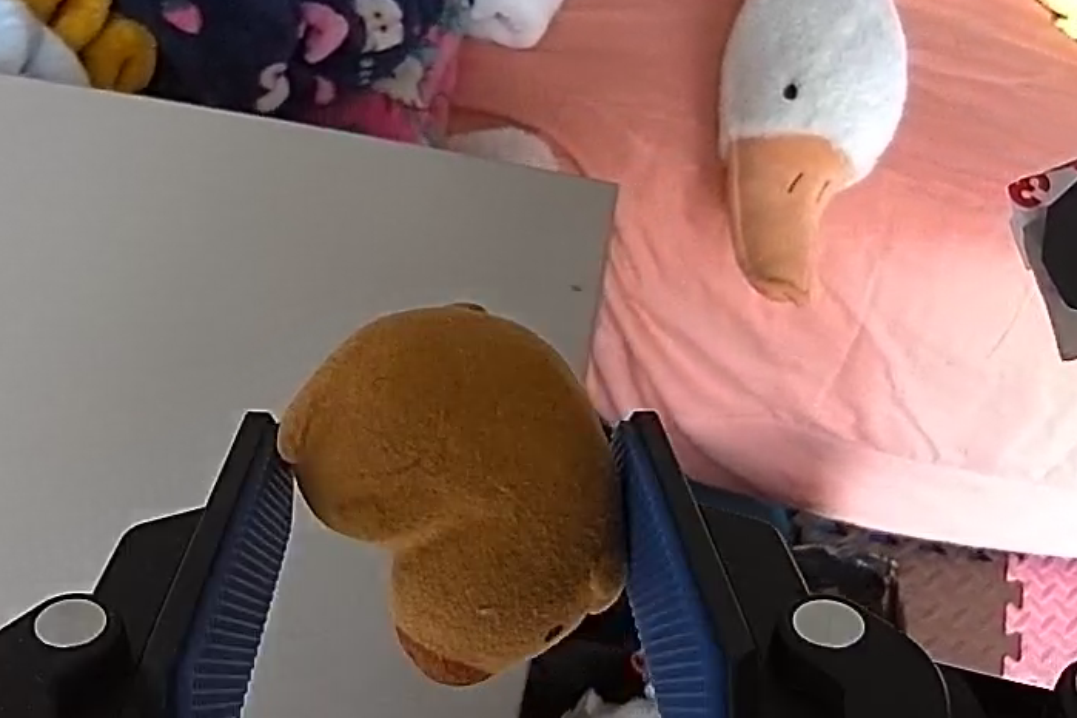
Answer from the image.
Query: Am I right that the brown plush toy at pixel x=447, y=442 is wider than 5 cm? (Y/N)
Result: N
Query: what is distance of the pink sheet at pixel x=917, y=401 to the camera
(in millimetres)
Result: 745 mm
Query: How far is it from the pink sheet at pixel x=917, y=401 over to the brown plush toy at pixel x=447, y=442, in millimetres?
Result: 767 mm
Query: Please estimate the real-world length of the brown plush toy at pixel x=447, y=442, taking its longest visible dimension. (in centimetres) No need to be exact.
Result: 4 cm
